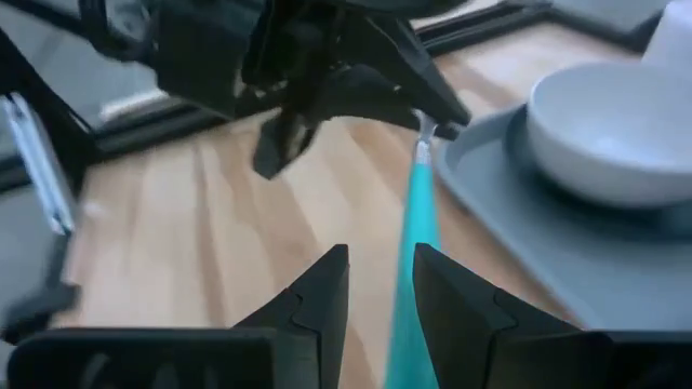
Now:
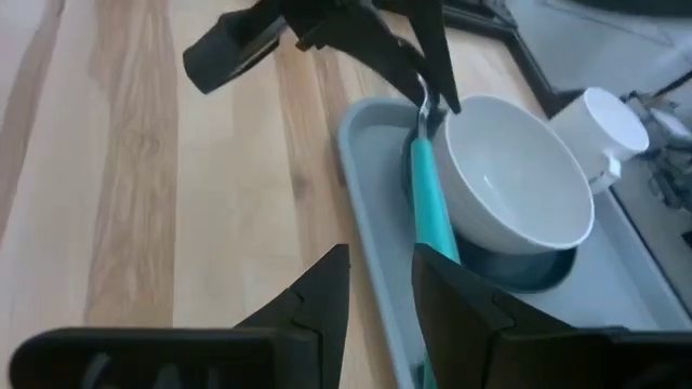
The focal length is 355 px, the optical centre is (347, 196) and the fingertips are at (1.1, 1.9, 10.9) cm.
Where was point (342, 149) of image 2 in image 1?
[450, 184]
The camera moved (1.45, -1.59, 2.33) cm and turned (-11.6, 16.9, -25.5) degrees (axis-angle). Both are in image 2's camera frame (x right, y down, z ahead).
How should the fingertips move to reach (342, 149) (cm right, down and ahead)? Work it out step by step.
Match in image 1: (450, 184)
Lens distortion: small, but there's too little parallax to triangulate reliably
Depth ≈ 30.2 cm
Right of the camera = (x - centre x) * depth / focal length = (342 - 347) * 30.2 / 355 = -0.4 cm
Down from the camera = (y - centre y) * depth / focal length = (149 - 196) * 30.2 / 355 = -4.0 cm
From the fingertips = (right, down, depth) - fingertips = (-0.4, -4.0, 30.2) - (1.1, 1.9, 10.9) = (-1.5, -5.9, 19.3) cm
Between the fingers? no
